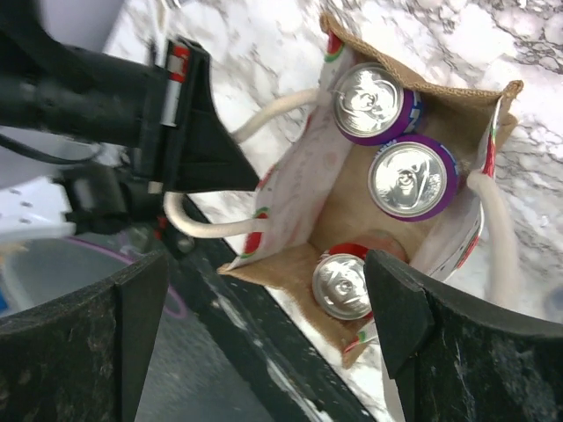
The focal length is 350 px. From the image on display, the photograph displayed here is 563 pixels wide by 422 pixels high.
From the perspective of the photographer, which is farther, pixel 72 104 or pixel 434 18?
pixel 434 18

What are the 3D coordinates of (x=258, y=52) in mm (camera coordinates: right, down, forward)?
(-31, -199, 428)

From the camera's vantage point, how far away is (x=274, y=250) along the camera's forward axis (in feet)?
1.095

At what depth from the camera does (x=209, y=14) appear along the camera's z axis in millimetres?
458

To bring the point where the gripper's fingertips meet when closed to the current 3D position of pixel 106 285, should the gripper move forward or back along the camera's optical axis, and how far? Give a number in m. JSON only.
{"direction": "back", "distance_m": 0.048}

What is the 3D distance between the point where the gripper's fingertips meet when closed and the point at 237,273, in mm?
142

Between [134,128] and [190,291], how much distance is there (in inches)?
13.67

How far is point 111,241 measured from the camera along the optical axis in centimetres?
60.1

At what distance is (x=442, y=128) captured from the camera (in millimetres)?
335

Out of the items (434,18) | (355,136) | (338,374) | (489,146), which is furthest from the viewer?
(338,374)

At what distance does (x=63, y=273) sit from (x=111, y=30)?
18.52 inches

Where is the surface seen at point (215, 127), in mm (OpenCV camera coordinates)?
(-49, -61, 250)

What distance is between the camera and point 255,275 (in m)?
0.282

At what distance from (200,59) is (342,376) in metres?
0.376

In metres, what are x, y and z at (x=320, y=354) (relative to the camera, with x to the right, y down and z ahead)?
(0.046, 0.176, 0.427)

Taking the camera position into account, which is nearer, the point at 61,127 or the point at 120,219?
the point at 61,127

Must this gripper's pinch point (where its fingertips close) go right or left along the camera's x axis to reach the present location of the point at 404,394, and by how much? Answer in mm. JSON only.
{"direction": "right", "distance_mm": 44}

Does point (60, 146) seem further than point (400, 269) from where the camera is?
Yes

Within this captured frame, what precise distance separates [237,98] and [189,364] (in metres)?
0.404

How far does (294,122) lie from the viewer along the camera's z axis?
41.4 cm

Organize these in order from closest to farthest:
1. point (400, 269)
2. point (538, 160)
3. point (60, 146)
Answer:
1. point (400, 269)
2. point (538, 160)
3. point (60, 146)

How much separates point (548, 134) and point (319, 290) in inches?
9.46

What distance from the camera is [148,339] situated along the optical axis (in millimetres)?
122

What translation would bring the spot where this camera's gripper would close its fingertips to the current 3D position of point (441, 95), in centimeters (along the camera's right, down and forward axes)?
(9.9, -8.7, 5.2)

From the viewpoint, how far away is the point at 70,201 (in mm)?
395

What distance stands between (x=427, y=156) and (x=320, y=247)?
0.653 ft

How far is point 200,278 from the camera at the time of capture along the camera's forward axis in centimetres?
50.8
